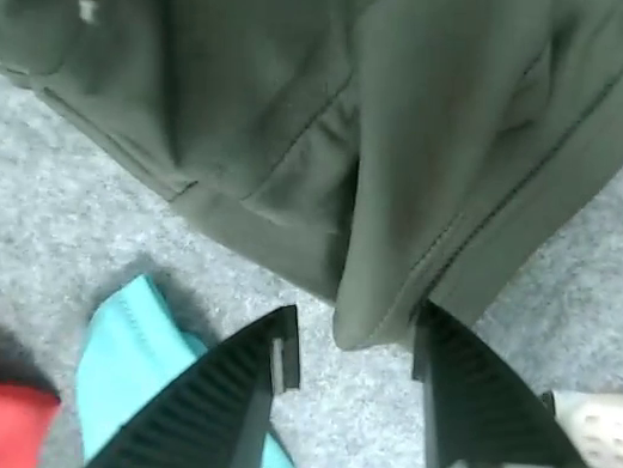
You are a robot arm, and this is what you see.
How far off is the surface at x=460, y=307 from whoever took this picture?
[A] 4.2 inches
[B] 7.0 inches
[B]
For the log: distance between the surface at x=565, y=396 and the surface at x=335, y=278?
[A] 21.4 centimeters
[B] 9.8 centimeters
[B]
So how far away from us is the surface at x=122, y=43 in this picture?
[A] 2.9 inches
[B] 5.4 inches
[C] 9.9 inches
[B]
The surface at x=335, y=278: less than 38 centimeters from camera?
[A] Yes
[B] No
[A]
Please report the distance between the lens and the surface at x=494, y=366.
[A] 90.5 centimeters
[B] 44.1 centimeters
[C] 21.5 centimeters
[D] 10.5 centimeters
[D]
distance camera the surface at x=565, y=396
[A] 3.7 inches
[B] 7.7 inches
[B]
